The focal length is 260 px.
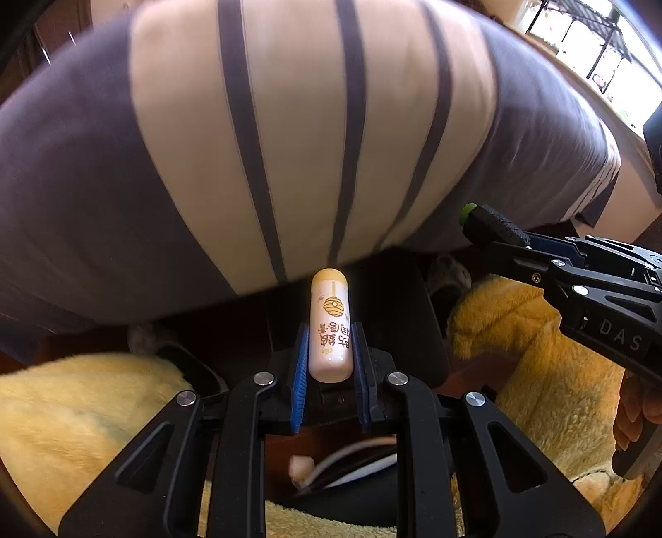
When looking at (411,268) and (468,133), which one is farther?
(411,268)

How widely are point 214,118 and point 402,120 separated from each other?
0.092 m

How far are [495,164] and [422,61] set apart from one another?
0.349 feet

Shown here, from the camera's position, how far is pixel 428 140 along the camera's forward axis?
129 millimetres

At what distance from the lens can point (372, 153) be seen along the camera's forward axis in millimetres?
130

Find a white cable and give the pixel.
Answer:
(345, 450)

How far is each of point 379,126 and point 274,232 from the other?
9.4cm

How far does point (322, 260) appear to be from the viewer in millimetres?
235

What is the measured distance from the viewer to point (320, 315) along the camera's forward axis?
4.57 inches

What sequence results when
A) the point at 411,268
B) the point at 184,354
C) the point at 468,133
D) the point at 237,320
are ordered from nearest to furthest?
1. the point at 468,133
2. the point at 411,268
3. the point at 184,354
4. the point at 237,320

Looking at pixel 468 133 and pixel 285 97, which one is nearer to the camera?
pixel 285 97

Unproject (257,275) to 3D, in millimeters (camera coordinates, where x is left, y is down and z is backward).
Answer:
(64, 7, -213)

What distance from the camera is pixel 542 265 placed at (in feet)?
0.305

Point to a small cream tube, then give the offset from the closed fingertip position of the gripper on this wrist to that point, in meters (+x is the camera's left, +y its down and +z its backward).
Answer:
(329, 323), offset (0.001, -0.010, 0.019)

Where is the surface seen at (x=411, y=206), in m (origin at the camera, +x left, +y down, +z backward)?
(-0.062, -0.047, -0.189)

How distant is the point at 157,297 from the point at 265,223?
127 mm

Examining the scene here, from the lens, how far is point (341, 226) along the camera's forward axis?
0.617 feet

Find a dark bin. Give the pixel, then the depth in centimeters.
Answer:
[389, 298], 29.5 centimeters

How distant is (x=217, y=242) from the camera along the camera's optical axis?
0.152m

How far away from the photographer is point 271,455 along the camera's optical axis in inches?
14.34
